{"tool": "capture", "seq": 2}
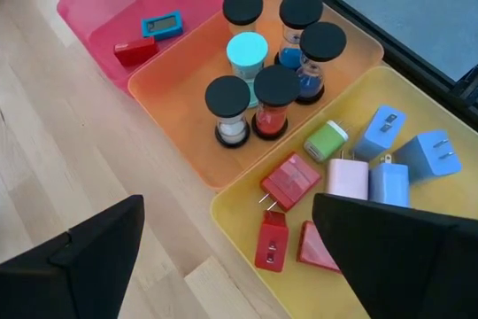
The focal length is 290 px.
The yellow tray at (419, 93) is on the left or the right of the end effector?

I'd say right.

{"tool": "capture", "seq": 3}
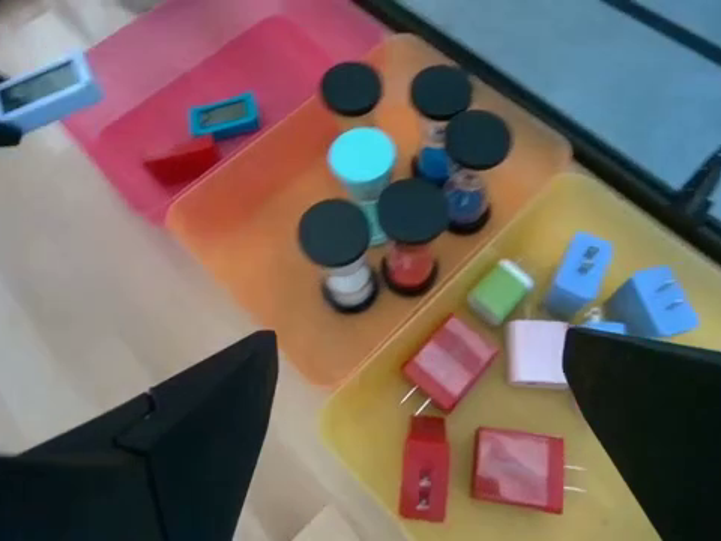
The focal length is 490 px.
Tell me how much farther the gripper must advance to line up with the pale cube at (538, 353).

It's 200mm.

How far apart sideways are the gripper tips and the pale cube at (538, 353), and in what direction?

It comes to 98mm right.

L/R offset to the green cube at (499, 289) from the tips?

From here, 75mm right.

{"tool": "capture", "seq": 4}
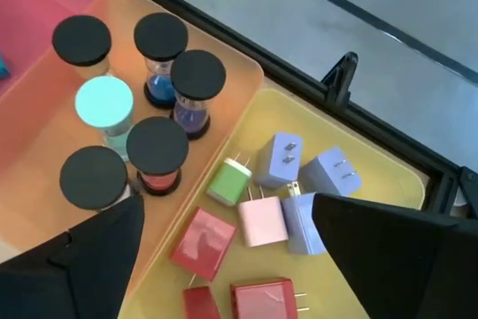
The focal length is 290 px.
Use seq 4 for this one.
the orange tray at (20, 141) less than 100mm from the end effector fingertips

No

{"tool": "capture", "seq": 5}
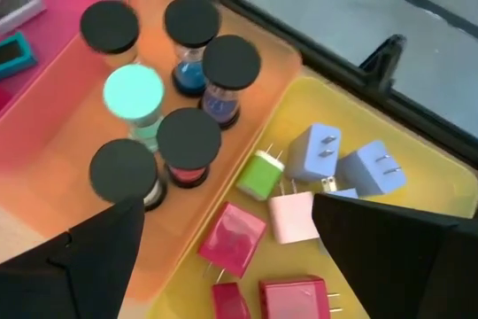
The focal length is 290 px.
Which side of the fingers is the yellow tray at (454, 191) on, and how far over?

Just about 222mm right.

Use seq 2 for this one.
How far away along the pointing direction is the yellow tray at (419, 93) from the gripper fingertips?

Something like 209mm.

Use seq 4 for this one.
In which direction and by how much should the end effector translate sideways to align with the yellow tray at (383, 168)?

169mm right to line up with the yellow tray at (383, 168).

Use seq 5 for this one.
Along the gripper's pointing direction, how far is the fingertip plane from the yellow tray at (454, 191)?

142mm in the pointing direction.

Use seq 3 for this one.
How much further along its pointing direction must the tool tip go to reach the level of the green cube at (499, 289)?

Around 230mm to go.

